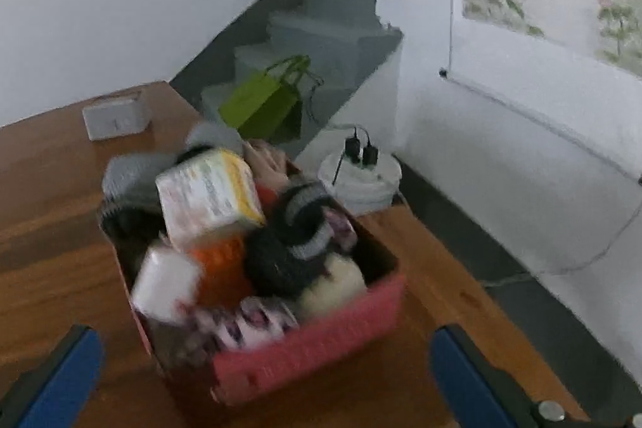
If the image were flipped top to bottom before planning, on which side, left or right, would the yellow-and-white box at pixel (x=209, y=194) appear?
left
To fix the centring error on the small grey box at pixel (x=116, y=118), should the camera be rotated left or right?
left
